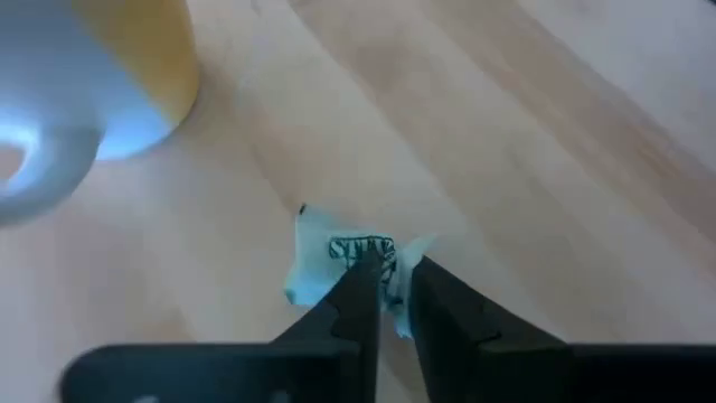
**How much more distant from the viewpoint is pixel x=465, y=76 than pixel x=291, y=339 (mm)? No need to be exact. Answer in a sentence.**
The extra depth of pixel x=465, y=76 over pixel x=291, y=339 is 77mm.

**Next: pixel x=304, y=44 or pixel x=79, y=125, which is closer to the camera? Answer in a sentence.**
Of pixel x=304, y=44 and pixel x=79, y=125, the lower depth value goes to pixel x=79, y=125.

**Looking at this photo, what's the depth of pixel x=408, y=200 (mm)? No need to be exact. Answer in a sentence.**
Pixel x=408, y=200 appears at a camera distance of 119mm.

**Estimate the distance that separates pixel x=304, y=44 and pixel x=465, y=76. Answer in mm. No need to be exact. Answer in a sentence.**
The distance of pixel x=304, y=44 from pixel x=465, y=76 is about 64mm.

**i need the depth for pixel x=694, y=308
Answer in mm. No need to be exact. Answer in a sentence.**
Pixel x=694, y=308 is at a depth of 106mm.

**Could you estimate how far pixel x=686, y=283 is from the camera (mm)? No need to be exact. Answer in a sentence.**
Pixel x=686, y=283 sits 108mm from the camera.

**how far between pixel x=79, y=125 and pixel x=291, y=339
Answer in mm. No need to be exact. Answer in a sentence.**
A straight line from pixel x=79, y=125 to pixel x=291, y=339 would be 85mm long.

